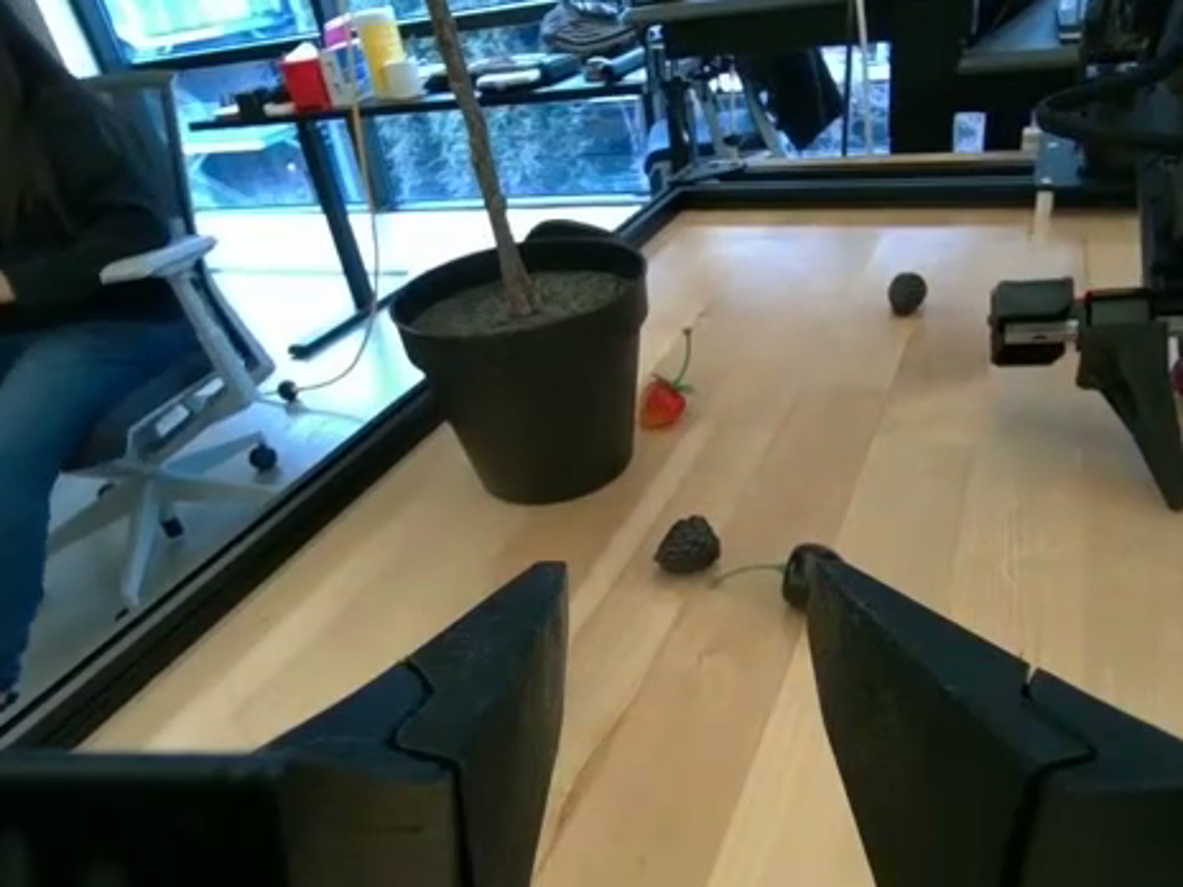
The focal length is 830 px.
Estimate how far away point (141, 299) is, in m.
1.403
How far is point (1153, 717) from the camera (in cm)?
25.2
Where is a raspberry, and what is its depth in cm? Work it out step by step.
Pixel: (689, 551)
Edges: (661, 565), (712, 531)
Size in pixels = sqrt((712 - 661)**2 + (565 - 531)**2) = 61 px
Actual size ~ 2.5 cm
Depth = focal length * actual size / size in pixels = 830 * 2.5 / 61 = 34.0 cm
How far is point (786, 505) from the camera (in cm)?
36.7
